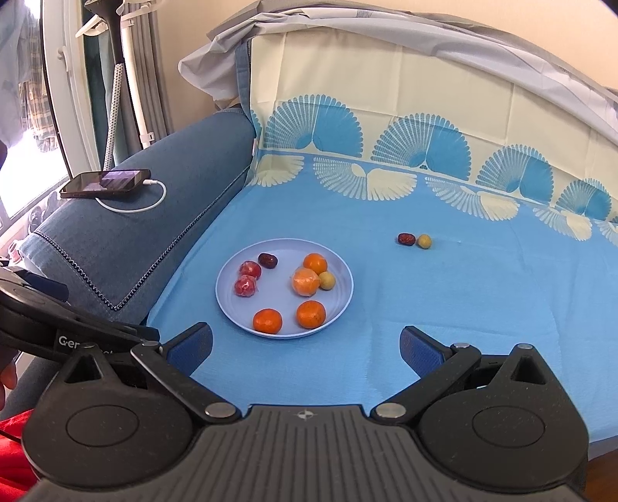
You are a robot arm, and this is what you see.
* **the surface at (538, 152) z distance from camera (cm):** 57.7
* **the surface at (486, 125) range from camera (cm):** 59.8
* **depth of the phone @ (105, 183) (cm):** 36.4
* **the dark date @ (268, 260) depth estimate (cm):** 46.0
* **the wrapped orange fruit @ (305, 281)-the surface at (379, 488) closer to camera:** surface at (379, 488)
